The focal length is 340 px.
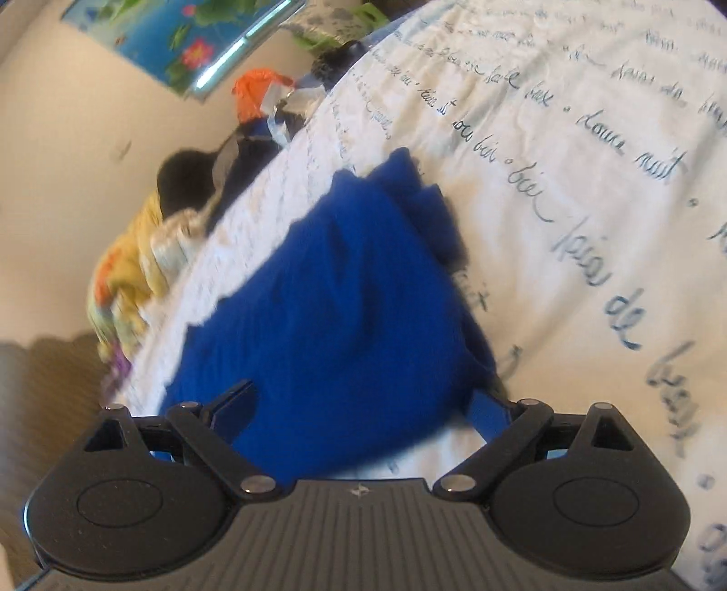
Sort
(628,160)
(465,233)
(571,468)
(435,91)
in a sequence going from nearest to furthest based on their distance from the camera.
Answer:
(571,468)
(628,160)
(465,233)
(435,91)

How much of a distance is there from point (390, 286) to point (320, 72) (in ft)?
3.06

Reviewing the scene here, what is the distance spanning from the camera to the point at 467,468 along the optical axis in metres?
0.06

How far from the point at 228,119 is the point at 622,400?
2.48 metres

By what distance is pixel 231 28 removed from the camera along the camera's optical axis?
1.66 metres

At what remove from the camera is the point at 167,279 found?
3.051ft

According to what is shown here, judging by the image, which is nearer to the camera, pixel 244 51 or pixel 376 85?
pixel 376 85

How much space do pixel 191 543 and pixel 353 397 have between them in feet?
0.49

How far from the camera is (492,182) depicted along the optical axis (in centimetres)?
19.6

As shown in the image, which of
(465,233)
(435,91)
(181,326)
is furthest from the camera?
(181,326)

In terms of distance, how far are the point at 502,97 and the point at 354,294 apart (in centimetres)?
20.3

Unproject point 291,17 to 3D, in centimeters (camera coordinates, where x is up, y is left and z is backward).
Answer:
(200.6, 47.5, -171.1)

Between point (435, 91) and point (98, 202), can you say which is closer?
point (435, 91)

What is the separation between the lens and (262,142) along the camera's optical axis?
31.84 inches

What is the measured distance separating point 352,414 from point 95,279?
1.21 m

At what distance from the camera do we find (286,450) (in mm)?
200

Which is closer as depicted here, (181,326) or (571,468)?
(571,468)

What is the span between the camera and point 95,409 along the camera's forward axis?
4.286ft

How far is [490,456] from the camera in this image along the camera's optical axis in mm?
65

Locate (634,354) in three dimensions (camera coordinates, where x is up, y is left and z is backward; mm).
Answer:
(-19, -105, -97)

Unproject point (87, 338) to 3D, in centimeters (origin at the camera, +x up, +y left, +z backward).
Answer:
(-22.1, 177.8, -168.5)

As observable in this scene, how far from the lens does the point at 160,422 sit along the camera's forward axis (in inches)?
3.11

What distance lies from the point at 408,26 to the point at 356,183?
0.54 metres
